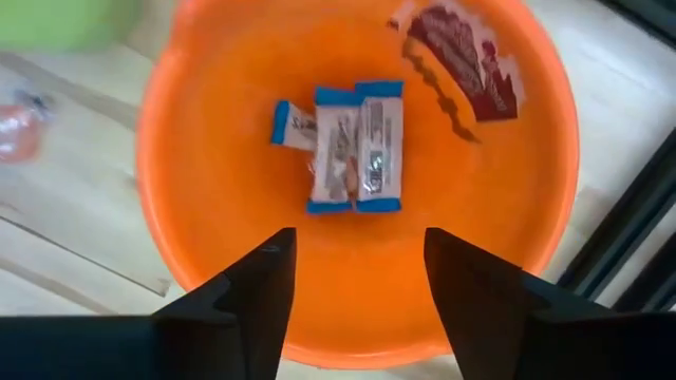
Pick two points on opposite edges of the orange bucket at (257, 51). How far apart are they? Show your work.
Actual size ≈ 16.6 cm
Opposite edges: (141, 184), (575, 184)
Apparent size = 575 - 141 = 434 px
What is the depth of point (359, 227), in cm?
23.7
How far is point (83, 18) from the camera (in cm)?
19.6
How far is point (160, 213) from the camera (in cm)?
13.5
